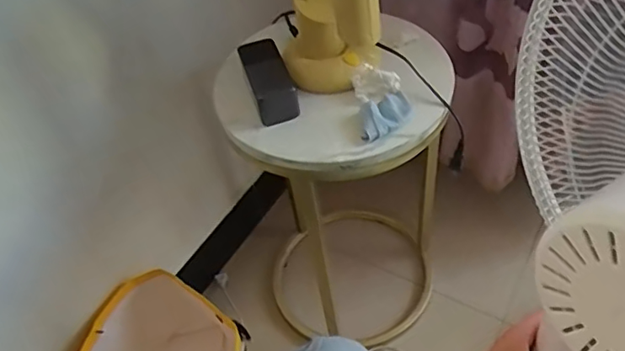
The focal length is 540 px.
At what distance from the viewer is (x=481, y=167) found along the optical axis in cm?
114.8

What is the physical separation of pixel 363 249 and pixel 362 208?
94 mm

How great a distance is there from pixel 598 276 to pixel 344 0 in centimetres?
48.3

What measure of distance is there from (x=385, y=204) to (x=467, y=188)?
18.8 cm

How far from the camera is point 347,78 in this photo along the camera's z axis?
741mm

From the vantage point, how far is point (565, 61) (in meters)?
0.477

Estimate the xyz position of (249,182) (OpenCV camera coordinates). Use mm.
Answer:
(-129, 14, 1128)

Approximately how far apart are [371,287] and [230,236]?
0.319m

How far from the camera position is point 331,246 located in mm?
1180

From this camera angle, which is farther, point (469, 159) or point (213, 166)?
point (469, 159)

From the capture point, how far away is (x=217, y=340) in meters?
1.100

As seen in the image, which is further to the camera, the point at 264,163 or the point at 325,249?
the point at 325,249

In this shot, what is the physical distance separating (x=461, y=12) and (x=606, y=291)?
843 millimetres

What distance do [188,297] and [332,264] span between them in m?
0.301

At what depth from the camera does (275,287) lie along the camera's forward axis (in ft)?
3.712

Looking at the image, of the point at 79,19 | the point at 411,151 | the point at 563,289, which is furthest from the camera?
the point at 79,19

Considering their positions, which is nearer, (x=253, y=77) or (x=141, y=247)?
(x=253, y=77)

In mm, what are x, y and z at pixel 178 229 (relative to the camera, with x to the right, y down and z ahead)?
(-229, 93, 948)

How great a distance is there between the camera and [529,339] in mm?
489

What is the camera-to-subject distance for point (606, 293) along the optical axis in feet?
0.825

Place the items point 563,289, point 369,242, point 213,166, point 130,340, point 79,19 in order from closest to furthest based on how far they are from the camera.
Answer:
point 563,289 → point 79,19 → point 213,166 → point 130,340 → point 369,242

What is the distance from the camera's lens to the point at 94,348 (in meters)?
0.893

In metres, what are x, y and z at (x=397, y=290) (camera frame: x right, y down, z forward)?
(0.181, 0.245, 1.141)
